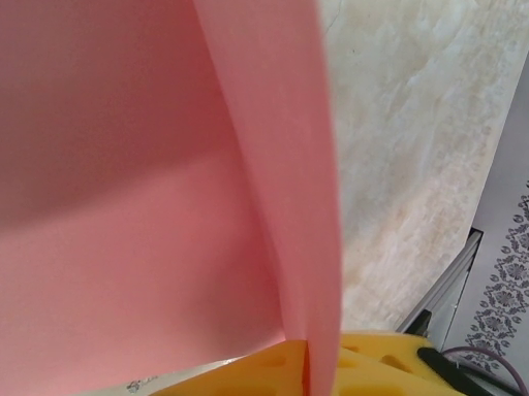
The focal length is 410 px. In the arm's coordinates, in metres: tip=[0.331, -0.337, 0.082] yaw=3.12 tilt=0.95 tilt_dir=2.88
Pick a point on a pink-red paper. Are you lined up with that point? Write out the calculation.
Pink-red paper: at (161, 228)
Spot straight below the gripper: (154, 258)
Offset right in the image ≈ 0.005 m
Offset up in the image ≈ 0.007 m
Image right, in the arm's axes = (cos(yaw), sin(yaw)) = (cos(3.12), sin(3.12)) = (-1.000, 0.022)
Image up, in the arm's axes = (-sin(yaw), cos(yaw)) = (-0.022, -1.000)
Move = offset right × image right + offset up × image up = 0.005 × (-1.000, 0.022) + 0.007 × (-0.022, -1.000) = (-0.005, -0.007) m
Goal = tip + move = (0.331, -0.337) + (-0.005, -0.007) = (0.326, -0.344) m
Distance to move = √((-0.005)² + (-0.007)²) = 0.009 m
Lined up (within 0.02 m)? 0.009 < 0.02, so yes
